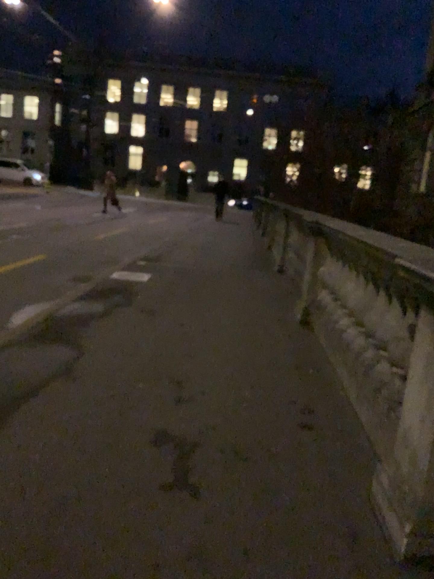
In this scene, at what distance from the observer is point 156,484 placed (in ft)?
6.93

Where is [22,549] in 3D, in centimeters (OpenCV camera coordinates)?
(-68, 93, 170)

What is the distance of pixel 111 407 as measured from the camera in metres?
2.81

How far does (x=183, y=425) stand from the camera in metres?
2.65

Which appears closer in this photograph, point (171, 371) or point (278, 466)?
point (278, 466)

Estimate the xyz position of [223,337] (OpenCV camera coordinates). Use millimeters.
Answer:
(67, 472, 4254)

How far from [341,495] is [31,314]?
3.56 meters

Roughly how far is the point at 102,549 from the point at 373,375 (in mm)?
1753

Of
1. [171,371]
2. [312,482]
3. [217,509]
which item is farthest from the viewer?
[171,371]

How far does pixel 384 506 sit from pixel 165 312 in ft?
10.7

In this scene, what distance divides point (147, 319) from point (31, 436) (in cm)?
228

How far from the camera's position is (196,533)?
1.84m

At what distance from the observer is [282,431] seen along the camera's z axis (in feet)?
8.73

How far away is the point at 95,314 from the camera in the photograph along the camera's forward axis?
473 cm

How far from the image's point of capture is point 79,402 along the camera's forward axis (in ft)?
9.32

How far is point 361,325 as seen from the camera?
3.22 m

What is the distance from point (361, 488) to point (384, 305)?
1.08 metres

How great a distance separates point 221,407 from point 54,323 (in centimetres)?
214

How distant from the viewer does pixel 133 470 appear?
86.6 inches

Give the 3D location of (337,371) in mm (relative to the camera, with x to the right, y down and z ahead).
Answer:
(864, 628, 3473)

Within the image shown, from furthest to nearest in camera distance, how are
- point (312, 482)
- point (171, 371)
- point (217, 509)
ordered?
point (171, 371)
point (312, 482)
point (217, 509)
